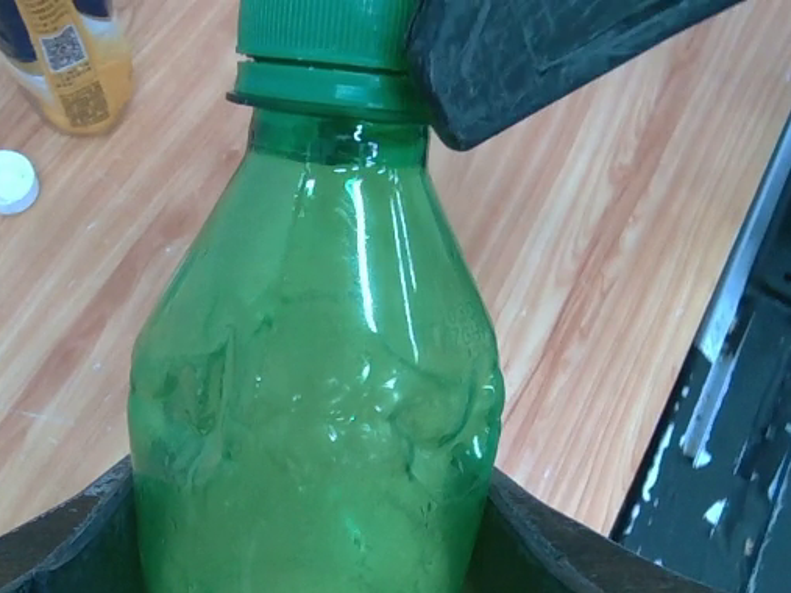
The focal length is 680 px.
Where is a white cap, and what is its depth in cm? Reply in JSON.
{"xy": [3, 180], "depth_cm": 33.0}
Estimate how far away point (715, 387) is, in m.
0.350
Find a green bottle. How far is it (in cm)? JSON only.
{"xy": [315, 373], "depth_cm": 9.2}
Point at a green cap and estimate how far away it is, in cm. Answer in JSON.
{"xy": [320, 46], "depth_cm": 8.5}
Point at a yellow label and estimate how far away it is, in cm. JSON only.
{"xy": [63, 39], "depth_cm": 28.7}
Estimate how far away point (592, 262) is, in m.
0.363
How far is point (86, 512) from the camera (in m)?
0.101
